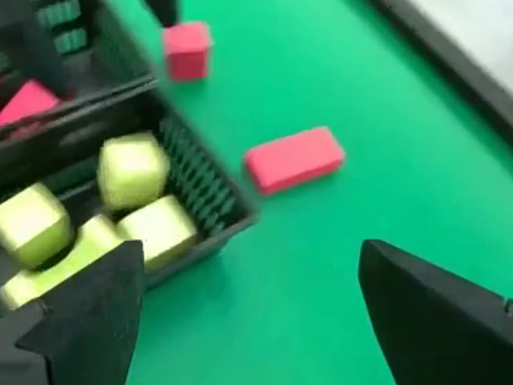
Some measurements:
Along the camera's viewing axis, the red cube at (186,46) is 13 inches out.
